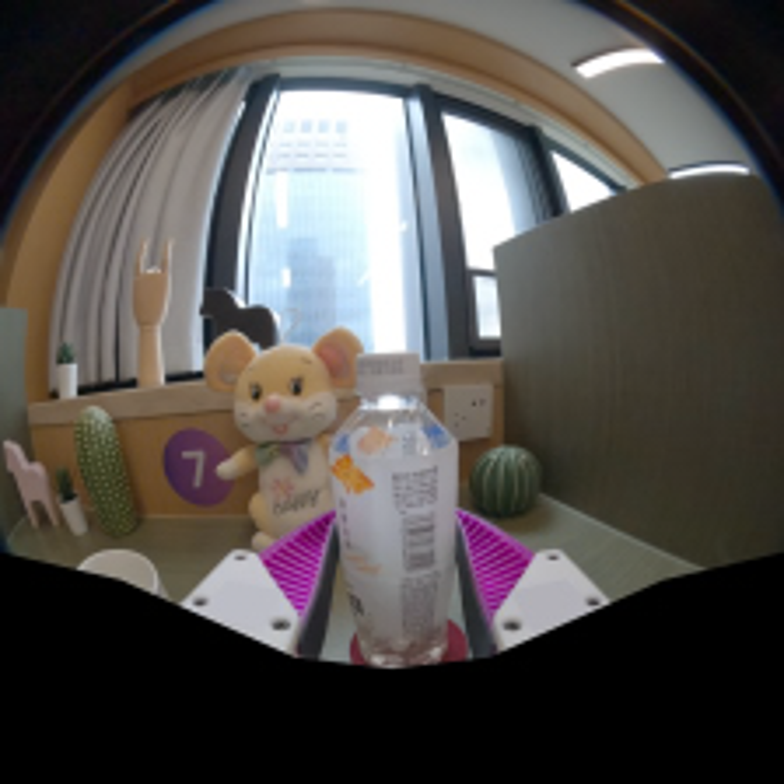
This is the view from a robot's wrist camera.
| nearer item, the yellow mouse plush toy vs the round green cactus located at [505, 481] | The yellow mouse plush toy |
